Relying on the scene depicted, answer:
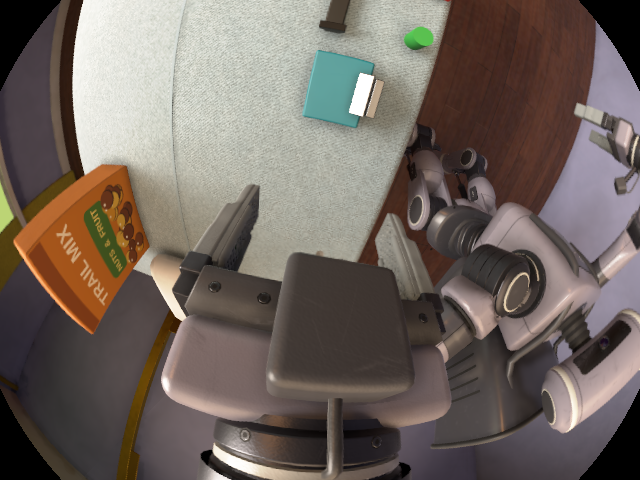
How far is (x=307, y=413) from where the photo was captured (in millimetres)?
42

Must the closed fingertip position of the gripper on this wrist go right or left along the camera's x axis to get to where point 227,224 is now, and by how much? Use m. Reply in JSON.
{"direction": "left", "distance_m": 0.050}

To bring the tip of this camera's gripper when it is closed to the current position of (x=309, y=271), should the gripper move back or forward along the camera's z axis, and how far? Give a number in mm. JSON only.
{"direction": "back", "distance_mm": 105}

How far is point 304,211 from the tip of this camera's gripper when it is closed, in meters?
0.431

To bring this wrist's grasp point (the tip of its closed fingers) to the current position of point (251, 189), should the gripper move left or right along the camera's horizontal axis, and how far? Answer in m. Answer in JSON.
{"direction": "left", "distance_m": 0.047}

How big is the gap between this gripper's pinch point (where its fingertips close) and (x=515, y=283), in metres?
0.255

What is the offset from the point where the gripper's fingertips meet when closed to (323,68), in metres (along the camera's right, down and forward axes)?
(0.005, -0.290, 0.140)

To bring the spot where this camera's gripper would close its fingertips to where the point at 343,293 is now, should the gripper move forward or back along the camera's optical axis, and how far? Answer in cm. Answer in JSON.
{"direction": "back", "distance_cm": 10.8}

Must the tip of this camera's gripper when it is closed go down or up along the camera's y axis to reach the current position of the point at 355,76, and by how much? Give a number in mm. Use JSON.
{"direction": "up", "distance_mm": 278}

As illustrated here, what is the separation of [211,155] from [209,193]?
0.393ft

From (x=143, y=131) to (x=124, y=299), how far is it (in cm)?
230.0

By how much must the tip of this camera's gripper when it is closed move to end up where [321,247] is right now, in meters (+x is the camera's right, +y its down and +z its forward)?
(0.003, 0.043, 0.505)

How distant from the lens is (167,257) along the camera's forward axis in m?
0.688

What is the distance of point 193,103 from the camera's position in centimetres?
38.6

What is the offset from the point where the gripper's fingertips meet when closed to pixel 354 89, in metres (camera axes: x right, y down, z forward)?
(0.062, -0.258, 0.163)

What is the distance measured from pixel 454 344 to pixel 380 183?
0.413m

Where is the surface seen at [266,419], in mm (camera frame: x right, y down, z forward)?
(-13, 45, 39)

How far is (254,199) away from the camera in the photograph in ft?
0.442

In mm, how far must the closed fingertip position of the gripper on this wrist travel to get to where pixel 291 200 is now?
420

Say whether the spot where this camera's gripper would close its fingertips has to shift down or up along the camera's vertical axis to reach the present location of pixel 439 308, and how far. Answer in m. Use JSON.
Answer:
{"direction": "down", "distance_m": 0.053}
